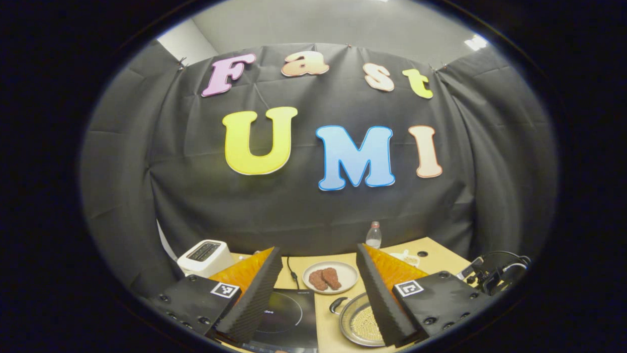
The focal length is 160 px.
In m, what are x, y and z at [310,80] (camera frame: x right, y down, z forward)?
(-0.018, -0.583, 0.714)

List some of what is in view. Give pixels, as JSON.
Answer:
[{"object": "pot", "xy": [358, 324]}, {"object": "cooktop", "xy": [290, 316]}]

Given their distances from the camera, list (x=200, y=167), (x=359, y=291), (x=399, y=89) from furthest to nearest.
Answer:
(x=399, y=89) > (x=200, y=167) > (x=359, y=291)

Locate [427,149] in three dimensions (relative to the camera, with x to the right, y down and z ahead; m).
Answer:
(0.586, -0.161, 0.664)

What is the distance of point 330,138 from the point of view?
67.1 cm

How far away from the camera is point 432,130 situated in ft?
2.232

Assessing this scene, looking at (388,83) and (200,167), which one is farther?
(388,83)

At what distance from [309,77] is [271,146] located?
490 mm

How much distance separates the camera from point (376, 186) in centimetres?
65.7

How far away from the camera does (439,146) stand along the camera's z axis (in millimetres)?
670

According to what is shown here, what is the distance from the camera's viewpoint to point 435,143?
0.673 metres

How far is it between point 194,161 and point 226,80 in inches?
23.02

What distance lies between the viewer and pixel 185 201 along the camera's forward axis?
639 millimetres

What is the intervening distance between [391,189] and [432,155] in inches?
12.71

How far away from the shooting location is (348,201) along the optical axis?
2.163 ft

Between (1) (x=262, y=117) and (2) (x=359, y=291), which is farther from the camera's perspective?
(1) (x=262, y=117)

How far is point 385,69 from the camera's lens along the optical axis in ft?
2.502

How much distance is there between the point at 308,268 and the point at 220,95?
3.474 feet
